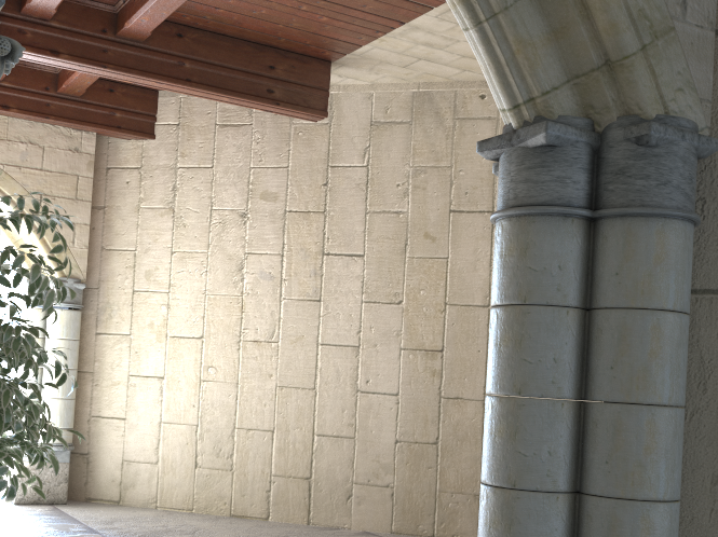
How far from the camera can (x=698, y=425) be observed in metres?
2.50

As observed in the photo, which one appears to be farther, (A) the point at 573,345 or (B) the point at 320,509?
(B) the point at 320,509

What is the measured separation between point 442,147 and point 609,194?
478cm

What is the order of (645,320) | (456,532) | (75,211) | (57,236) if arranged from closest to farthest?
(645,320)
(57,236)
(456,532)
(75,211)

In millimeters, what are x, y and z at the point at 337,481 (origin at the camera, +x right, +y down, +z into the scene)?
(-158, 1583, 7006)

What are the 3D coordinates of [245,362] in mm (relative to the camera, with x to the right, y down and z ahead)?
(-872, 725, 7291)

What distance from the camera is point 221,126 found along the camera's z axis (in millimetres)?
7594

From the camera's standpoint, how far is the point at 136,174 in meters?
7.71

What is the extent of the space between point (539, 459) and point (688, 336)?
19.1 inches

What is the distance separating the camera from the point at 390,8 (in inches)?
232

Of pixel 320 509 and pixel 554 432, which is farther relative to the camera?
pixel 320 509

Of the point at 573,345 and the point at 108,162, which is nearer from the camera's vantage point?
the point at 573,345

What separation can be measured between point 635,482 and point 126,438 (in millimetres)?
5763

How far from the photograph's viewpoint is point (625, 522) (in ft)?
7.54

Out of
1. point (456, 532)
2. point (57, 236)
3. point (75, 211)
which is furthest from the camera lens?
point (75, 211)

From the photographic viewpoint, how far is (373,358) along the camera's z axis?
707 cm

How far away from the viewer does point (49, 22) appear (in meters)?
5.85

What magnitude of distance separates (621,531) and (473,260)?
15.6 feet

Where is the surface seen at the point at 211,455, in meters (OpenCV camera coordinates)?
(-1.14, 1.44, 7.25)

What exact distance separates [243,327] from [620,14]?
529 centimetres

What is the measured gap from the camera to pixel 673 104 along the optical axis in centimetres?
246

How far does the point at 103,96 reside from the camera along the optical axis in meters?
7.52

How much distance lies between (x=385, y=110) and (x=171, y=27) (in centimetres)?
179
